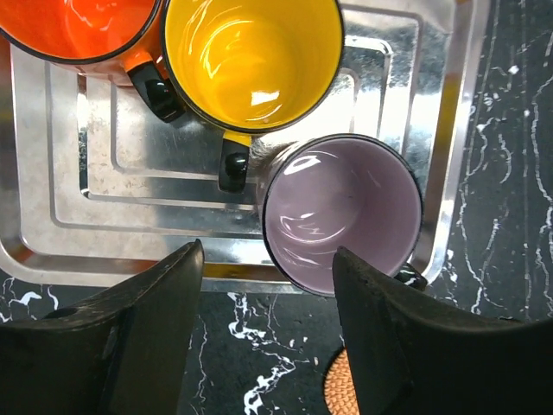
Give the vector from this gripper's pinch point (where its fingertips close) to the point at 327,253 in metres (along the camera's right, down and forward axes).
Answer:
(0.042, 0.013, 0.093)

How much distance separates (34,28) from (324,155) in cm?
19.1

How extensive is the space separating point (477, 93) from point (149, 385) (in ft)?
0.963

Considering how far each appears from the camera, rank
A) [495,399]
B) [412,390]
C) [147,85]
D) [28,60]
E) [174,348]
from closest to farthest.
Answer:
1. [495,399]
2. [412,390]
3. [174,348]
4. [147,85]
5. [28,60]

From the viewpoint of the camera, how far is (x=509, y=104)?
26.6 centimetres

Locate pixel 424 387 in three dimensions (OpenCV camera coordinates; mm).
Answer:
(30, 34, 64)

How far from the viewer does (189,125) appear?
246mm

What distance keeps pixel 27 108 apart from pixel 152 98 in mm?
126

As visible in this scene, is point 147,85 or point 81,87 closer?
point 147,85

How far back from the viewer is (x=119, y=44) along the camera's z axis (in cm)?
22.9

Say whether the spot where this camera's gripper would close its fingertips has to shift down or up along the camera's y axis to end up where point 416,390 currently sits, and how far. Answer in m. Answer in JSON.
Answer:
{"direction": "down", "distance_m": 0.017}

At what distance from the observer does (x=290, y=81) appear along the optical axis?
0.238 m

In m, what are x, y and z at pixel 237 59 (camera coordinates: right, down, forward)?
(-0.023, -0.104, 0.234)

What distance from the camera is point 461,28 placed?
0.247 metres

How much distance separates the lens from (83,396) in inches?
2.47

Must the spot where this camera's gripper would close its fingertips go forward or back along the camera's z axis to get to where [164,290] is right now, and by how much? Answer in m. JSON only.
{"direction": "back", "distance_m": 0.049}

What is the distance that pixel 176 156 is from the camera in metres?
0.249

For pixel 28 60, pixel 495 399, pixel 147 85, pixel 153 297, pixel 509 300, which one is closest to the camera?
pixel 495 399

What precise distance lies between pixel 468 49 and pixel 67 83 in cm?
28.9

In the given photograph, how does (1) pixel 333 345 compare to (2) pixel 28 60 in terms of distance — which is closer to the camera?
(2) pixel 28 60

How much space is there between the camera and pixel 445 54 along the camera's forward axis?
0.252 meters

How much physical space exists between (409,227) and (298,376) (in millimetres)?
180

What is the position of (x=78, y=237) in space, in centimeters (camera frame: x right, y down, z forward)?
(-14.4, 2.1, 25.3)

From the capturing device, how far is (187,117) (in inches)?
9.61

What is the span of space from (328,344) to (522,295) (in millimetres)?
180

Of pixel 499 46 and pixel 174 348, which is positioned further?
pixel 499 46

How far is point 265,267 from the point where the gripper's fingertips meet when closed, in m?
0.124
